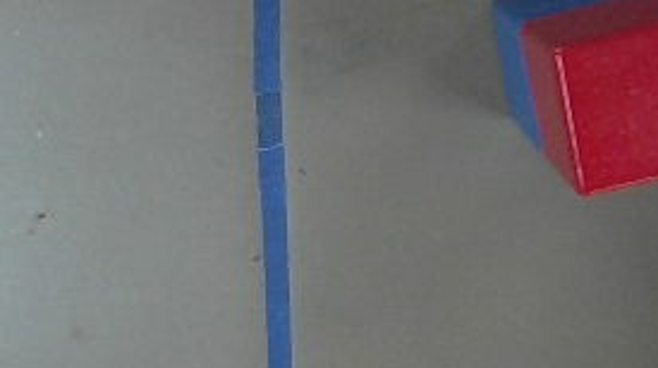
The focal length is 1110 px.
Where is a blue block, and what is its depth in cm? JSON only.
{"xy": [520, 8], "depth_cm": 39.3}
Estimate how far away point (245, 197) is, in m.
0.442
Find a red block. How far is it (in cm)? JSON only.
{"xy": [628, 70], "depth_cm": 33.0}
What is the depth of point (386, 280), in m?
0.451
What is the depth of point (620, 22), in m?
0.341
